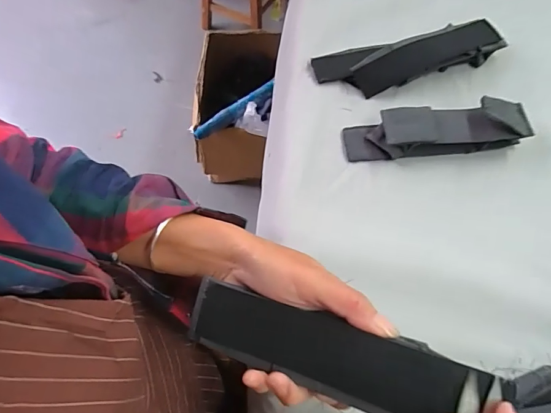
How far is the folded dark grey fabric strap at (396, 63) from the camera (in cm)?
47.5
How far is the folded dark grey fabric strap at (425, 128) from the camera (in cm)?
42.2
